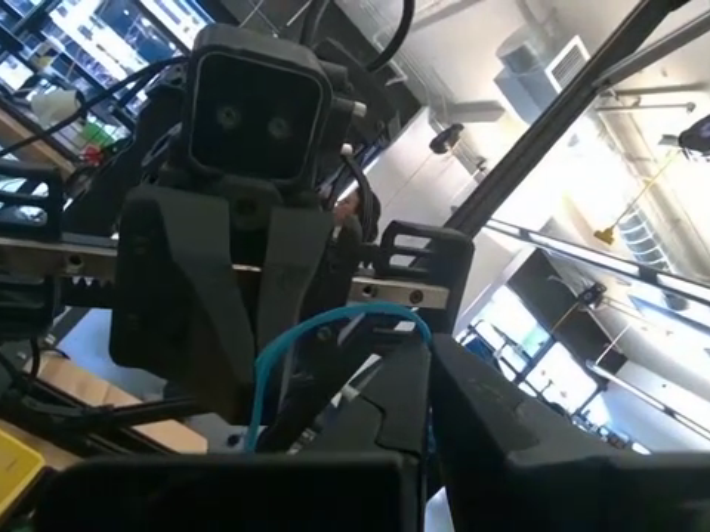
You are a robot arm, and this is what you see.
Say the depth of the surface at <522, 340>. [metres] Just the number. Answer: 4.7
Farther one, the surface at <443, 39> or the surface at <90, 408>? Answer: surface at <443, 39>
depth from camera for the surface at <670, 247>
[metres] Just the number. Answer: 3.2
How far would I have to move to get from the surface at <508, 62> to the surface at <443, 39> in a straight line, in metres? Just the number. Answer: 1.1
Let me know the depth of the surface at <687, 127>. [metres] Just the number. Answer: 2.5
